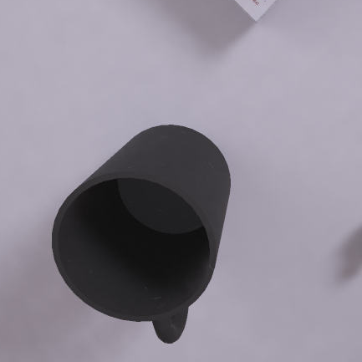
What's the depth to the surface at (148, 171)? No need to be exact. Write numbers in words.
Twenty-two centimetres.
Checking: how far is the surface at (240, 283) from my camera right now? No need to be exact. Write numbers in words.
Thirty-four centimetres.
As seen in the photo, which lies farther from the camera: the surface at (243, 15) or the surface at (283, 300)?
The surface at (283, 300).
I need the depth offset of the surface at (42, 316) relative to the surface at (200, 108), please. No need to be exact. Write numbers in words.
Seven centimetres.
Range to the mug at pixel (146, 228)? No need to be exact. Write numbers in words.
Thirty-three centimetres.
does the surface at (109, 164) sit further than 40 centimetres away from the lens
No.
